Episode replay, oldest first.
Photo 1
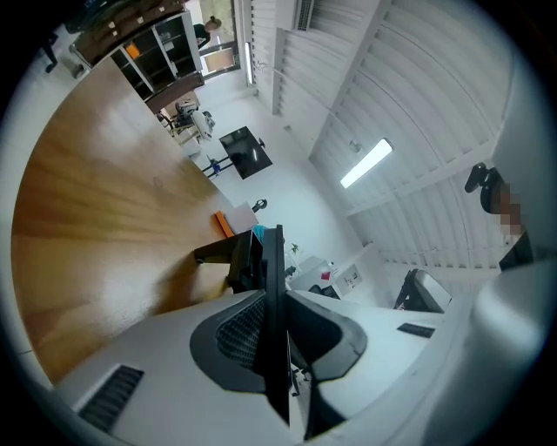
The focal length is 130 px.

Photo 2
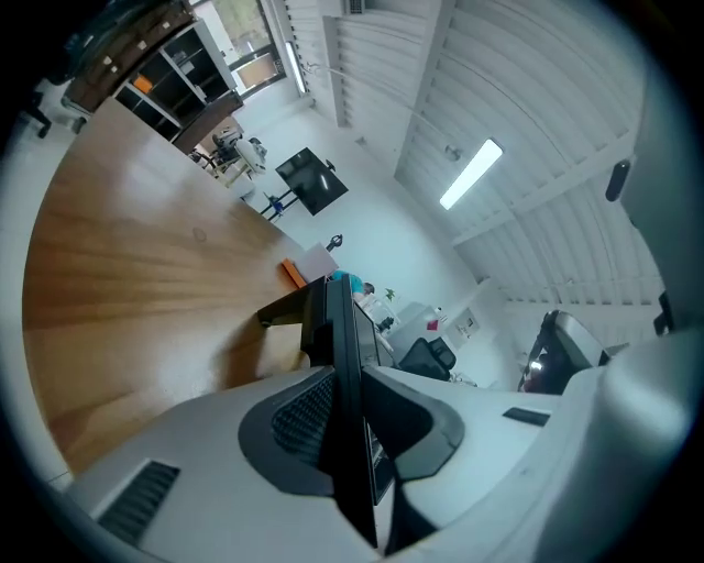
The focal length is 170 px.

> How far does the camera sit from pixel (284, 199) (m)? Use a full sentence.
Pixel (284, 199) has a depth from the camera of 3.09 m.
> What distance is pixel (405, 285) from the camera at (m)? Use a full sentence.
Pixel (405, 285) has a depth from the camera of 2.89 m.
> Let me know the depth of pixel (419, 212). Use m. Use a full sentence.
In this image, the depth of pixel (419, 212) is roughly 3.01 m.
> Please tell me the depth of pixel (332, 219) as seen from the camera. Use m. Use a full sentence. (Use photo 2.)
From the lens, pixel (332, 219) is about 3.01 m away.
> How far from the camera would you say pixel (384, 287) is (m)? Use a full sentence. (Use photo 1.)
The range from the camera to pixel (384, 287) is 2.72 m.
